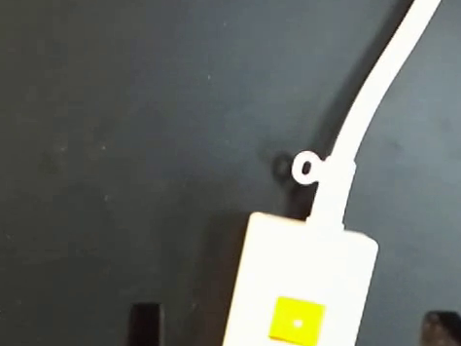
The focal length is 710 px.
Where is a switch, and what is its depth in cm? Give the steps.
Pixel: (296, 322)
Endpoints: (273, 316), (320, 327)
Apparent size = sqrt((320 - 273)**2 + (327 - 316)**2) = 48 px
Real size ~ 2.1 cm
Distance = focal length * real size / apparent size = 710 * 2.1 / 48 = 31.1 cm
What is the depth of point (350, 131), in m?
0.320
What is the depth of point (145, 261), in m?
0.332
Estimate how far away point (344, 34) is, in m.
0.315
